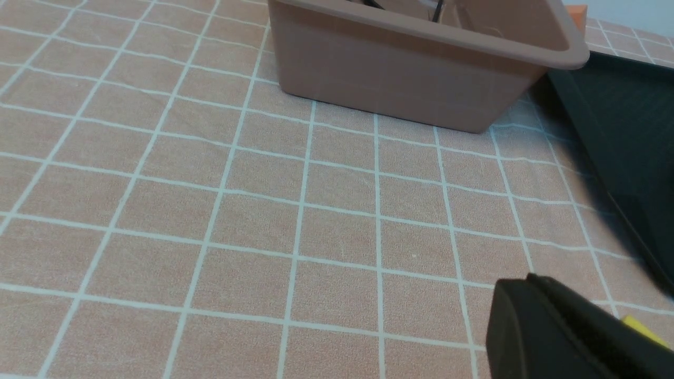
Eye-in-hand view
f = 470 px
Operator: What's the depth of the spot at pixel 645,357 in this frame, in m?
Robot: About 0.083m.
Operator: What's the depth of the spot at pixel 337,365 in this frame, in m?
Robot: About 0.225m.
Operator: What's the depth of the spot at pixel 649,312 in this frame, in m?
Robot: About 0.291m.
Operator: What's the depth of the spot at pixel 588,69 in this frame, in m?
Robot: About 0.482m.
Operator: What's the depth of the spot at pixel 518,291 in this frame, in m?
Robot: About 0.106m.
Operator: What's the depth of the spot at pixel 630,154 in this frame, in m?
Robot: About 0.391m.
